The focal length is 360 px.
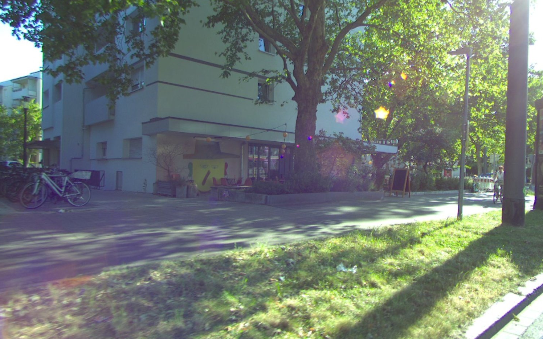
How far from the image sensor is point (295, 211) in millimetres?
9682

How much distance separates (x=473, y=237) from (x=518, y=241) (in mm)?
927

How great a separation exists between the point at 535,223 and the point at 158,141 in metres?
13.7

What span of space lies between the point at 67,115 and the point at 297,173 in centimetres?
1683

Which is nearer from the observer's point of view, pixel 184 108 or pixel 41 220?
pixel 41 220

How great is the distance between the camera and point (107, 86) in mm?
11818

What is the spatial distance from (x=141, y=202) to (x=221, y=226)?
4.53 meters

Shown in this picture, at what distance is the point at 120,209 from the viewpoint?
8.58 m

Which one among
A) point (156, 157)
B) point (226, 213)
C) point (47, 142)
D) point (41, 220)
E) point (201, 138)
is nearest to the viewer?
point (41, 220)

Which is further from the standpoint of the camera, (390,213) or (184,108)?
(184,108)

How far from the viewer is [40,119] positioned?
26026 millimetres

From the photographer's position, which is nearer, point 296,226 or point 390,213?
point 296,226

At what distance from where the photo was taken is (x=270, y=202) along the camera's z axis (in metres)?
11.1

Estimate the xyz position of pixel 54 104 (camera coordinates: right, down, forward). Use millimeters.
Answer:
(-14598, -4248, 23443)

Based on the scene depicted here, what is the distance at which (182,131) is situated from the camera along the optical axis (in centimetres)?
1540

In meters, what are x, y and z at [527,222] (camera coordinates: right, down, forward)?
(6.66, 1.33, 9.85)

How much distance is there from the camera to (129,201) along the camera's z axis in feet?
36.0

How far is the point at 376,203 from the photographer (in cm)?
1286

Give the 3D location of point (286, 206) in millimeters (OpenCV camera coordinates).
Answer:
(421, 1044, 10692)

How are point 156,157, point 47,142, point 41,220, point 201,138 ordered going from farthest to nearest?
point 47,142, point 201,138, point 156,157, point 41,220

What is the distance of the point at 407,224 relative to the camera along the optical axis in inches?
333

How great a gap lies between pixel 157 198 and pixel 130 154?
7.36 metres

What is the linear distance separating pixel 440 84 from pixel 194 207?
11.5 meters
